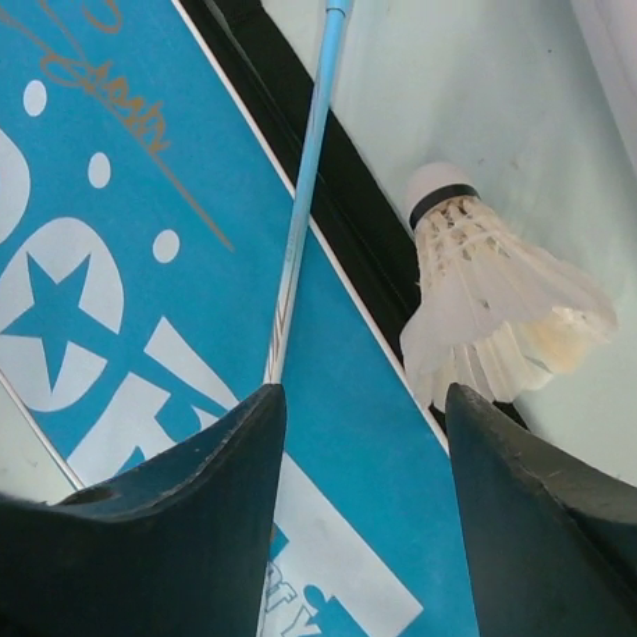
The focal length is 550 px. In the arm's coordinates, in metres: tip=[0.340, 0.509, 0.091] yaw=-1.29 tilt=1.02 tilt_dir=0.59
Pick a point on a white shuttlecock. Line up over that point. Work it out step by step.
White shuttlecock: at (509, 319)
Going straight down, the gripper lands at: (427, 391)
Offset right in the image ≈ 0.037 m
Offset up in the image ≈ 0.021 m
Image right, in the arm's axes = (cos(yaw), sin(yaw)) = (cos(-1.29), sin(-1.29)) = (0.277, -0.961)
Image up, in the arm's axes = (-sin(yaw), cos(yaw)) = (0.961, 0.277)
Move = offset right × image right + offset up × image up = 0.037 × (0.277, -0.961) + 0.021 × (0.961, 0.277) = (0.030, -0.030) m
New position = tip + move = (0.340, 0.509) + (0.030, -0.030) = (0.370, 0.479) m
Distance to move = √(0.030² + (-0.030)²) = 0.042 m
Already lined up (within 0.02 m)? 0.042 ≥ 0.02, so no
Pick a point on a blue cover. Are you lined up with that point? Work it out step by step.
Blue cover: at (105, 202)
Going straight down, the gripper lands at: (427, 391)
Offset right in the image ≈ -0.170 m
Offset up in the image ≈ 0.093 m
Image right, in the arm's axes = (cos(yaw), sin(yaw)) = (cos(-1.29), sin(-1.29)) = (0.277, -0.961)
Image up, in the arm's axes = (-sin(yaw), cos(yaw)) = (0.961, 0.277)
Move = offset right × image right + offset up × image up = -0.170 × (0.277, -0.961) + 0.093 × (0.961, 0.277) = (0.042, 0.189) m
New position = tip + move = (0.340, 0.509) + (0.042, 0.189) = (0.382, 0.698) m
Distance to move = √(0.042² + 0.189²) = 0.194 m
Lined up (within 0.02 m)? 0.194 ≥ 0.02, so no
